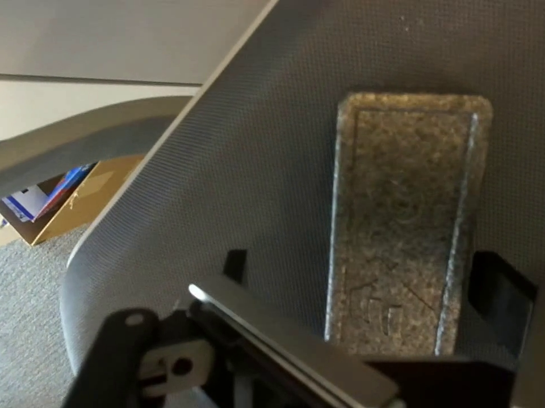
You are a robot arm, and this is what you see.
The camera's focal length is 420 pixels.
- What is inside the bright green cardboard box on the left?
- The box is brown, not green.
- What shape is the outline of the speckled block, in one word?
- Rectangular
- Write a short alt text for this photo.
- A speckled block lies on a dark grey textured surface near a black and metal gripper.
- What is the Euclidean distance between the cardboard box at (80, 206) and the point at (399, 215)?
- Straight line: 83.1 centimetres.
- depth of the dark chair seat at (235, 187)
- Around 18.8 centimetres.
